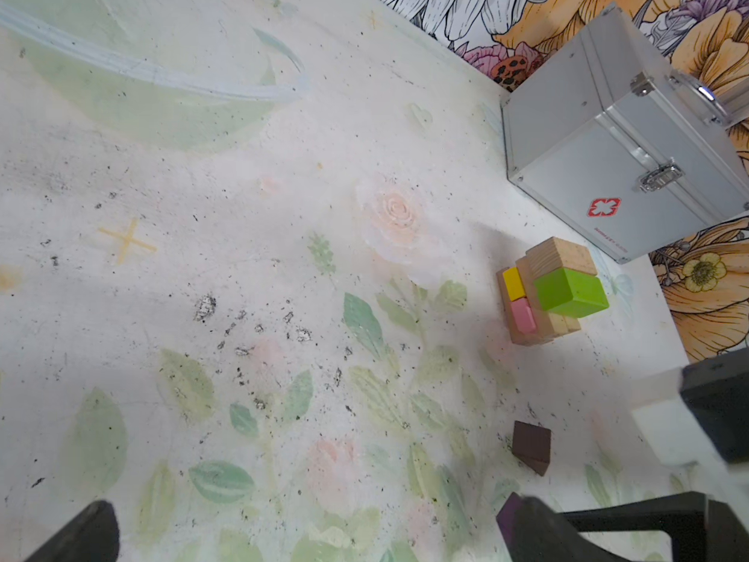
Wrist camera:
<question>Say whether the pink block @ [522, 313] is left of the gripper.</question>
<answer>Nope</answer>
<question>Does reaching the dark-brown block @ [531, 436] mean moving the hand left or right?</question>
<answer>Right</answer>
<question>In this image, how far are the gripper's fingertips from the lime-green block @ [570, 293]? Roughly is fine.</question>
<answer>0.34 m</answer>
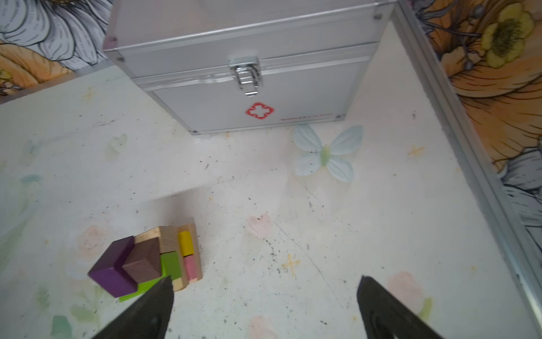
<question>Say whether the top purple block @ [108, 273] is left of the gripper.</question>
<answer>Yep</answer>
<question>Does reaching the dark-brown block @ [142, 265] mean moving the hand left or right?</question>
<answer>Left</answer>
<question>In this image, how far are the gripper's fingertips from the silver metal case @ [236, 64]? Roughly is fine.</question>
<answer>0.18 m</answer>
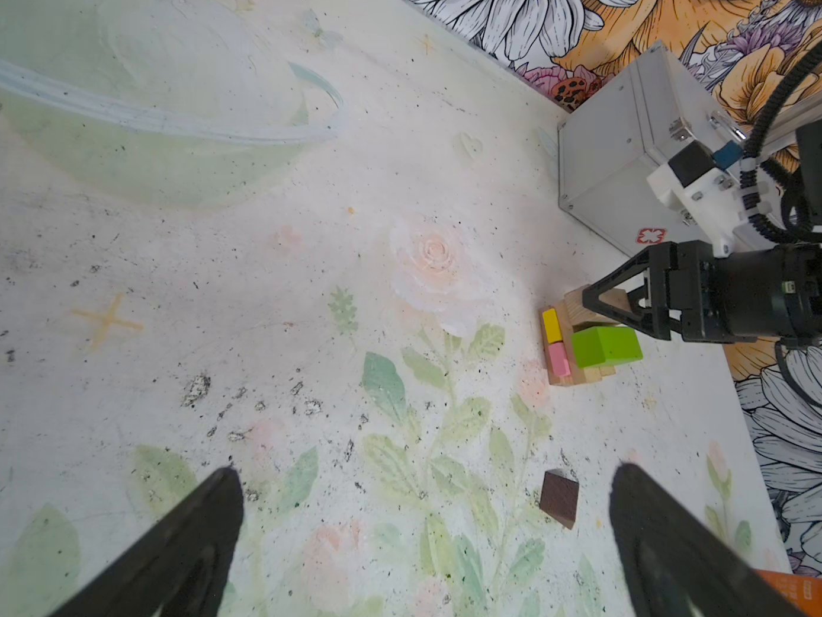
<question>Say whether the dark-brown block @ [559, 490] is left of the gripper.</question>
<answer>Nope</answer>
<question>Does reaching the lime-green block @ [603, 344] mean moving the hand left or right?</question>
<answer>Right</answer>
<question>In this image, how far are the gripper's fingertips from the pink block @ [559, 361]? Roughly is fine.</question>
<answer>0.32 m</answer>
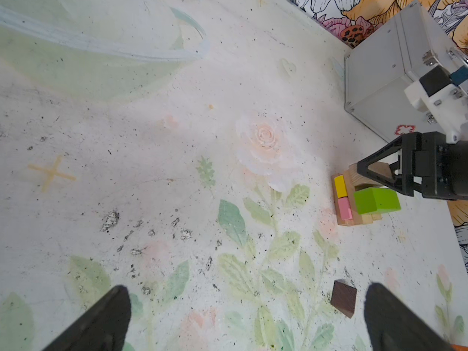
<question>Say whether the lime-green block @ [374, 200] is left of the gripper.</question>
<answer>Nope</answer>
